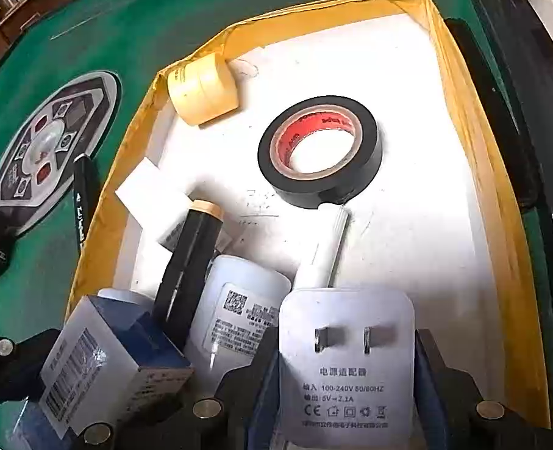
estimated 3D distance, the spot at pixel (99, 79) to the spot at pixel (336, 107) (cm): 28.0
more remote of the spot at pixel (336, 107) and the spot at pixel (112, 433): spot at pixel (336, 107)
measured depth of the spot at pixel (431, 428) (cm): 7.7
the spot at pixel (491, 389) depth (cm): 11.4
